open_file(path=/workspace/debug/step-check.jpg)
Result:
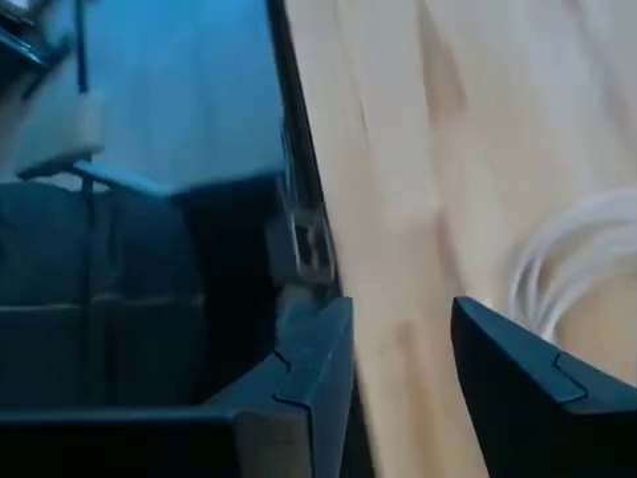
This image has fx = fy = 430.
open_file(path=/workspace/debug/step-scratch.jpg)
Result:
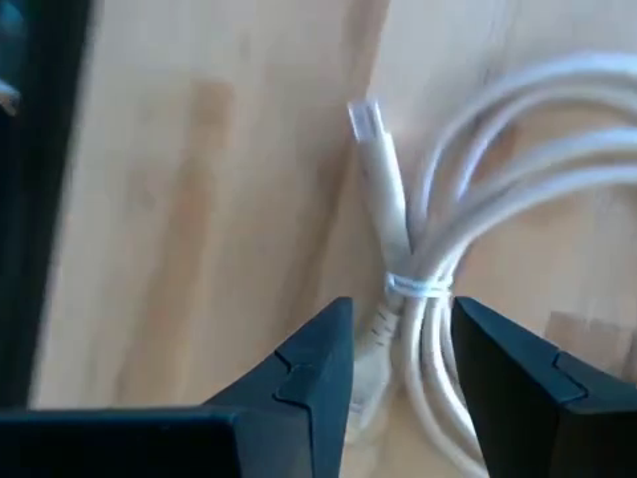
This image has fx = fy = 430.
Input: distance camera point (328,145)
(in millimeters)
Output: 150
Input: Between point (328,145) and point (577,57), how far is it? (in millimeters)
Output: 89
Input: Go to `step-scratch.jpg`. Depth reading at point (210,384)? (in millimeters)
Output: 166
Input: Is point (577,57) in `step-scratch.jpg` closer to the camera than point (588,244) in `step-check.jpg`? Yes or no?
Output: Yes
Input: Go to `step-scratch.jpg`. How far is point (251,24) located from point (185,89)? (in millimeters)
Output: 31
